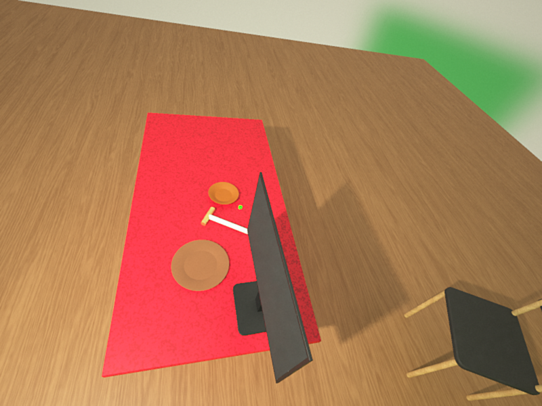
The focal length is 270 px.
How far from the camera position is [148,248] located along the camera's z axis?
4.098 ft

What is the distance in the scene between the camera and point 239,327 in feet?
3.600

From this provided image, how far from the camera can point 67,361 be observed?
4.629ft

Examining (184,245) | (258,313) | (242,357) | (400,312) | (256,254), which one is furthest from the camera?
(400,312)

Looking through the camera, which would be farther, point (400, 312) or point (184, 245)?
point (400, 312)

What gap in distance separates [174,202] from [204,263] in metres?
0.396

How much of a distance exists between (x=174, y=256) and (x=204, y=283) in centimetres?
19.2

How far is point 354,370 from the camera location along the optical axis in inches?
64.67

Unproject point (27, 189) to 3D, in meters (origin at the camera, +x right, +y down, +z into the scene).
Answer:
(-1.795, -0.102, 2.005)

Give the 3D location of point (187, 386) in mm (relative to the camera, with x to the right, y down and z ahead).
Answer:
(-442, 972, 1438)

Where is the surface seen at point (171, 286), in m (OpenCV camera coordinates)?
(-0.426, 0.357, 1.160)

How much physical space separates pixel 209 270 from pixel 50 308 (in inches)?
41.93

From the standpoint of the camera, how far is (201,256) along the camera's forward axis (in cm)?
127.2

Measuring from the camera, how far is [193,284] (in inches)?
46.16

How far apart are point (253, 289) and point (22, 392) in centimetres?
123.5

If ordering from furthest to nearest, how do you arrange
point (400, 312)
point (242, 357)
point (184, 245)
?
point (400, 312), point (242, 357), point (184, 245)

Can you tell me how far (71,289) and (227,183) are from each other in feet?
3.745

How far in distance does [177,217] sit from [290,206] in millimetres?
1195

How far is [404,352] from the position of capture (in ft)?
5.805

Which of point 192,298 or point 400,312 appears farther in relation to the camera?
point 400,312

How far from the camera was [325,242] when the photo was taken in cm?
221.1

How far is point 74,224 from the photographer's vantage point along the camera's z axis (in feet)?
6.218
